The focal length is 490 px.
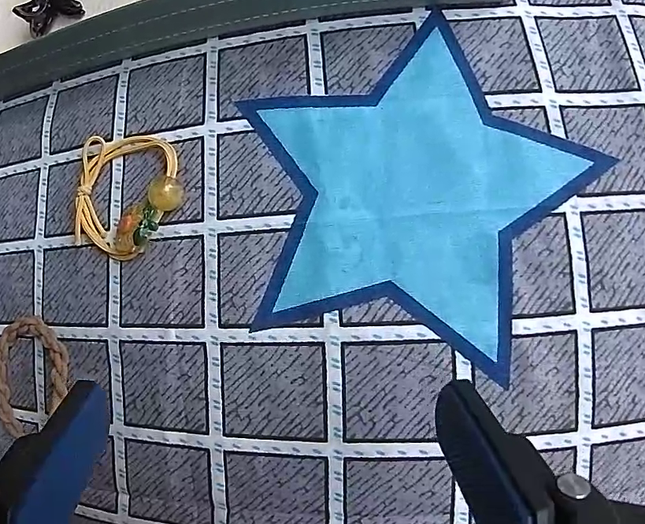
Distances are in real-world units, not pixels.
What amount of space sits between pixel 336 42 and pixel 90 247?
12.9 cm

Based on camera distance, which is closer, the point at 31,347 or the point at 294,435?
the point at 294,435

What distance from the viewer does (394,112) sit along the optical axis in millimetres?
166

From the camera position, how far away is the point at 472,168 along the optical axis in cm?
15.9

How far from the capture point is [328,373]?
15.9 cm

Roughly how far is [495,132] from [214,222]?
0.349ft

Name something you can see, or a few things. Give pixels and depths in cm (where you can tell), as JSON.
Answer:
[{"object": "blue star", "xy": [402, 194], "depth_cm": 16.2}, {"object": "yellow bracelet", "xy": [121, 198]}, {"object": "tan hair tie", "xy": [29, 376]}]

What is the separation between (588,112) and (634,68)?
3.1 centimetres

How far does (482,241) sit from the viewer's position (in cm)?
15.5

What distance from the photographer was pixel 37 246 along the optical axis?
0.19m

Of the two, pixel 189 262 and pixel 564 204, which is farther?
pixel 189 262

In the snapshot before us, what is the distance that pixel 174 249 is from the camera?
0.17m

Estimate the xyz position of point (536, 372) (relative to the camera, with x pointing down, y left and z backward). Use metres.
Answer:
(0.036, -0.071, -0.146)

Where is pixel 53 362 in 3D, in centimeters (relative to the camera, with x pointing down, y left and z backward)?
(4.3, 11.2, -17.8)

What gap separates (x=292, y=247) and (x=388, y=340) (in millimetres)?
46

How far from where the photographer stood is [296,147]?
17.2 centimetres

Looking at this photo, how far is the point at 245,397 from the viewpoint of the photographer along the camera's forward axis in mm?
164
